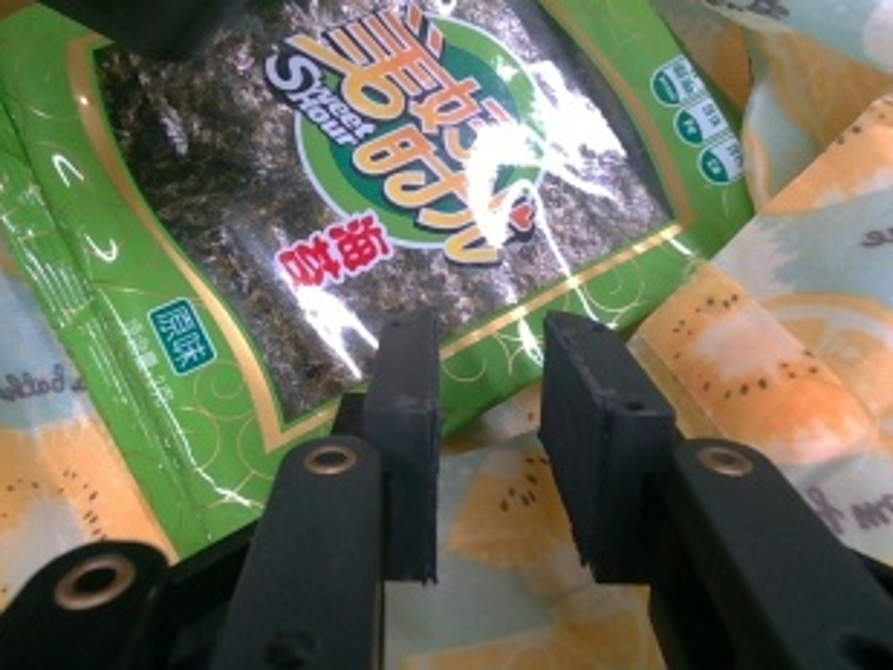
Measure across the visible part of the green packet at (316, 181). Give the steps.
True span ≈ 13.5 cm
Edge pixels: (46, 316), (653, 13)
Apparent span = √((653 - 46)² + (316 - 13)²) = 678 px
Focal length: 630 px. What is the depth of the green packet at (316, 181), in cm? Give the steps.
Distance from the camera = focal length · true span / apparent span = 630 · 13.5 / 678 = 12.5 cm
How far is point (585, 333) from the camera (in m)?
0.088
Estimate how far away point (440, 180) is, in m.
0.123
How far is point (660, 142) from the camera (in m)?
0.127
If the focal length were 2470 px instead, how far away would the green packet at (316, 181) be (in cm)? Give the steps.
Distance from the camera = focal length · true span / apparent span = 2470 · 13.5 / 678 = 49.2 cm
